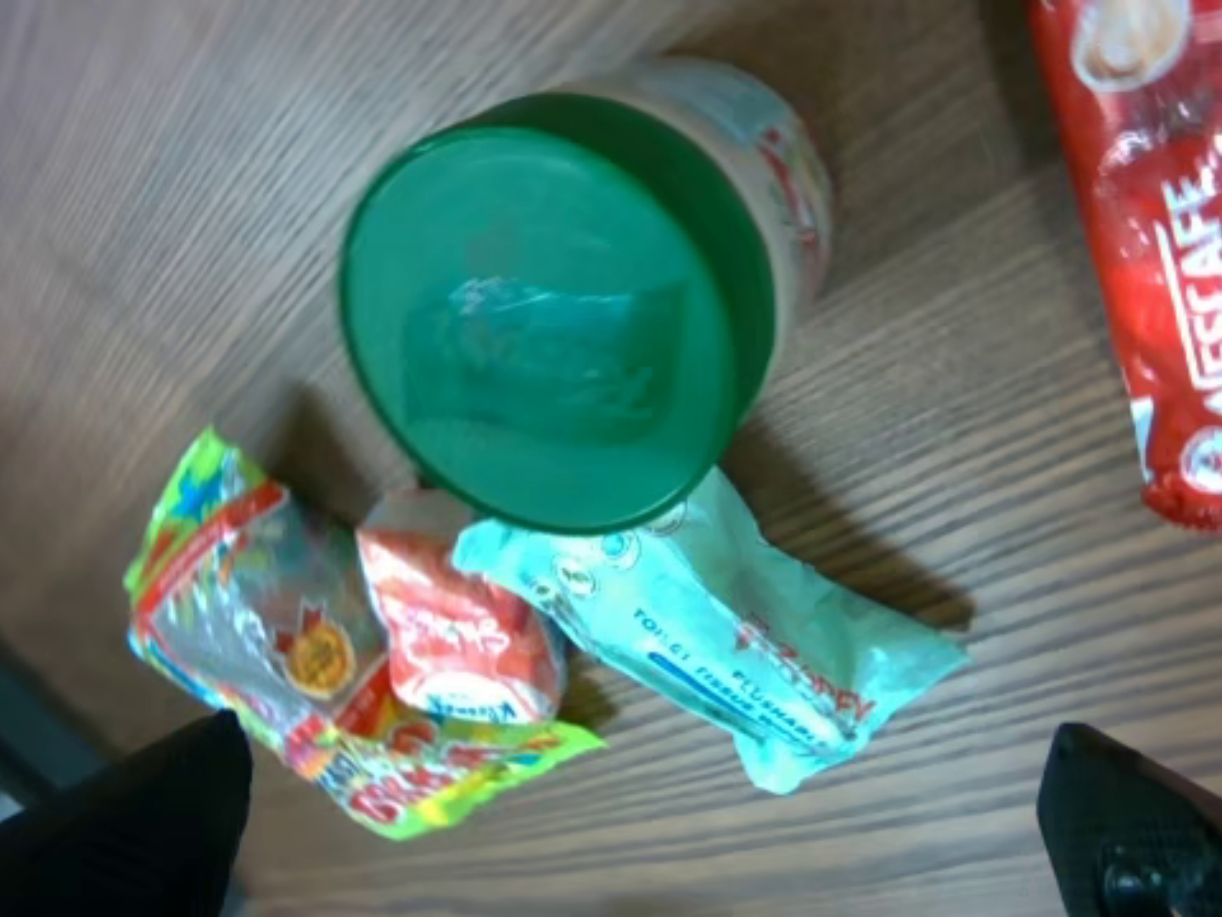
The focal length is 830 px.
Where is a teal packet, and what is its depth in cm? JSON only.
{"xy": [785, 658], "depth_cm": 20.1}
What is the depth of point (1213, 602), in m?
0.19
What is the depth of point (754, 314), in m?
0.12
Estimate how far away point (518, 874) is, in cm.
37.1
